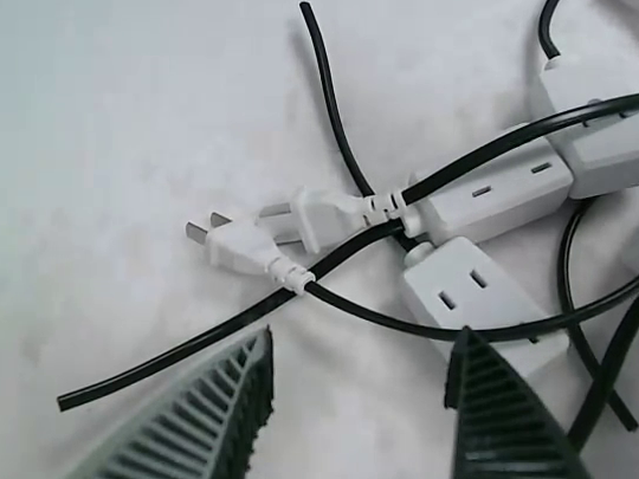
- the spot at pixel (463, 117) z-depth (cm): 19
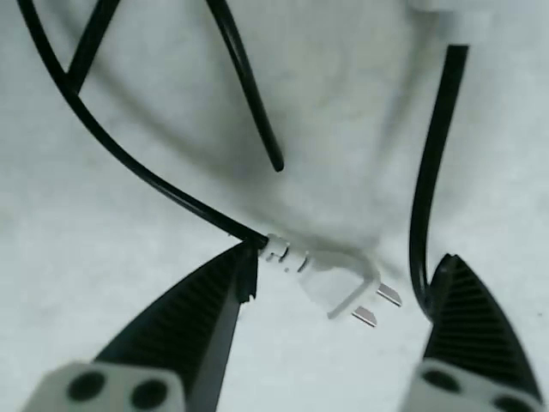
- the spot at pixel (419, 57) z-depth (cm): 11
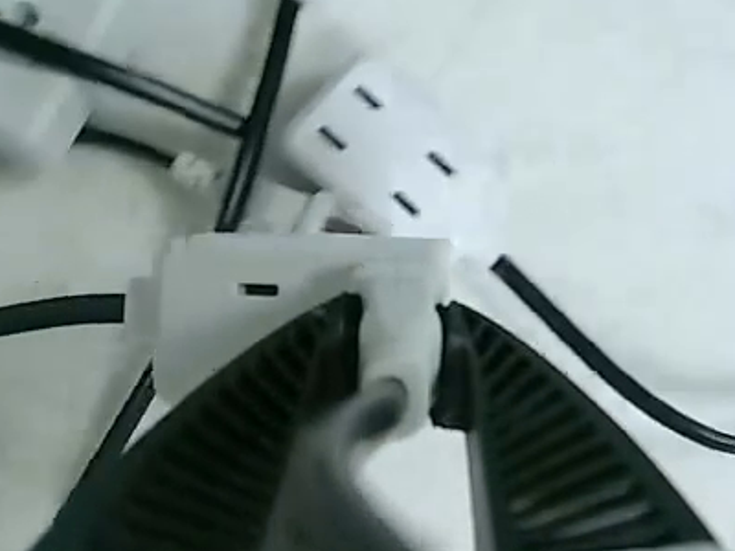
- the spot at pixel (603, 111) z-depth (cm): 21
